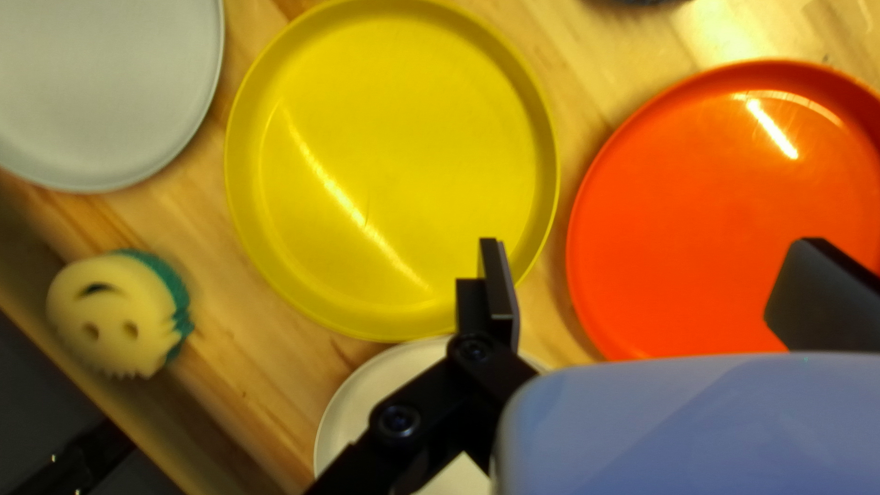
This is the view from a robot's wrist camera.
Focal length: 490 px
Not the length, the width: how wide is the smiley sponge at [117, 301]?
approximately 4.1 in
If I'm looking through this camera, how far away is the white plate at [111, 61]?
approximately 14.8 in
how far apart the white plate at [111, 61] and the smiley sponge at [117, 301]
approximately 7.4 in
